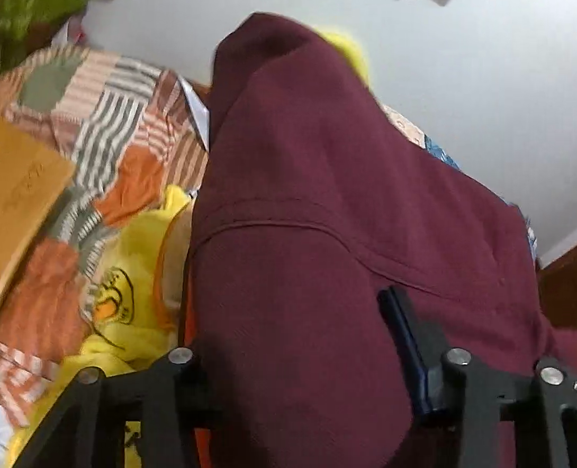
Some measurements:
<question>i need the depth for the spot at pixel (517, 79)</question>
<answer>about 0.981 m</answer>
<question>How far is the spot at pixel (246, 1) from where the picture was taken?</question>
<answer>about 0.911 m</answer>
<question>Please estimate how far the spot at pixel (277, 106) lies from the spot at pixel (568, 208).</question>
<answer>about 2.259 m</answer>
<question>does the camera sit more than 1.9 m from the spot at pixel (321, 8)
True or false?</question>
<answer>false</answer>
